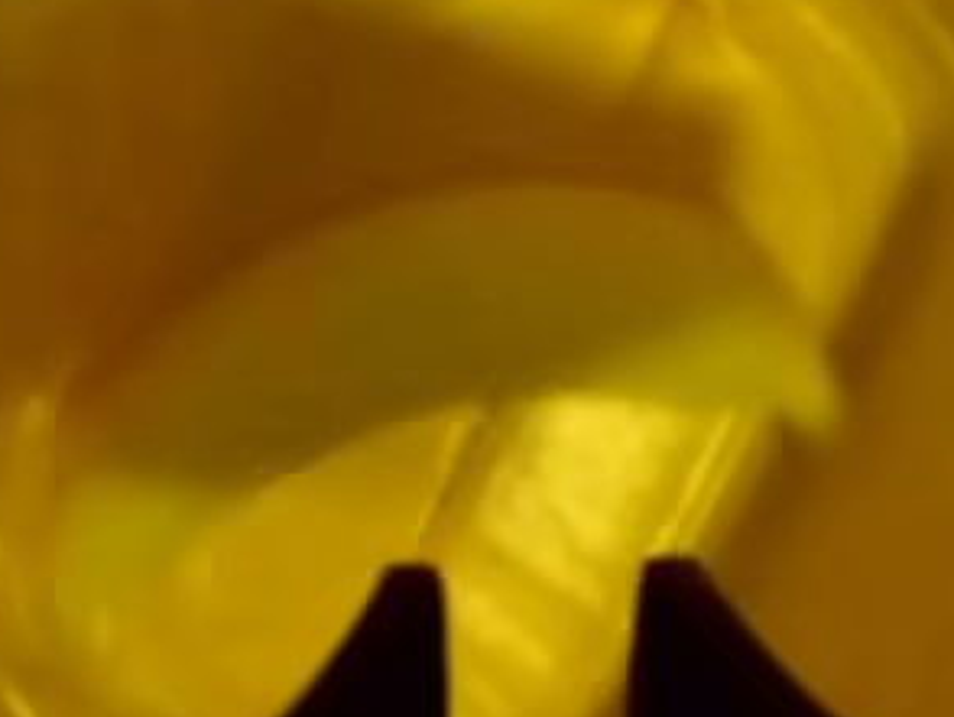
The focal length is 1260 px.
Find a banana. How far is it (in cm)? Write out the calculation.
Location: (436, 348)
Opposite edges: (60, 513), (766, 261)
Size in the image = √((766 − 60)² + (513 − 261)²) = 750 px
True size ≈ 13.6 cm
Distance from the camera = focal length × true size ÷ size in the image = 1260 × 13.6 ÷ 750 = 22.8 cm
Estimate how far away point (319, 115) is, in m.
0.21
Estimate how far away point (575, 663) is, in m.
0.23
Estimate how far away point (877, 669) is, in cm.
20.1
